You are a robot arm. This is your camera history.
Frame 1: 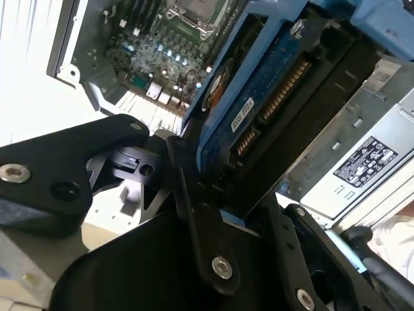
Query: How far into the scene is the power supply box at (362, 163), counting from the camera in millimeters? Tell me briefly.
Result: 321 millimetres, roughly.
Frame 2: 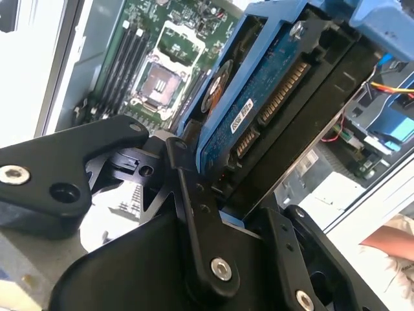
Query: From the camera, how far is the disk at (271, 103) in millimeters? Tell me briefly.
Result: Close to 95 millimetres.
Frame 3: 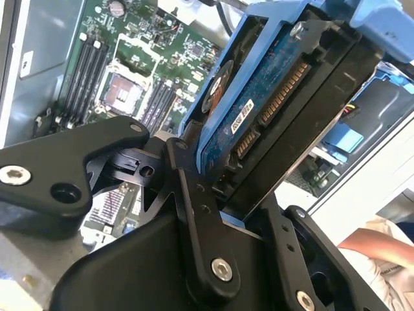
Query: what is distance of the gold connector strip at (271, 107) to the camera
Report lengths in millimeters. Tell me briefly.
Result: I'd say 95 millimetres.
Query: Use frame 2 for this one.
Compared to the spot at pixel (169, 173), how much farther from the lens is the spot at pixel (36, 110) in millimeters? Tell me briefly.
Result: It's 191 millimetres farther away.
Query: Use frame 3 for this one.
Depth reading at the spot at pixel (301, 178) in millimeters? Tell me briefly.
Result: 371 millimetres or so.
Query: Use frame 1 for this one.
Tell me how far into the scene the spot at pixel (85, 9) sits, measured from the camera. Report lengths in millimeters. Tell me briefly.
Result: Estimated at 238 millimetres.
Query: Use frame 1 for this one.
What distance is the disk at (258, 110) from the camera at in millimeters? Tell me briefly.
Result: Its depth is about 95 millimetres.
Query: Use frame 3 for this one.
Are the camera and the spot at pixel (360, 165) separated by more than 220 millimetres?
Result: Yes.
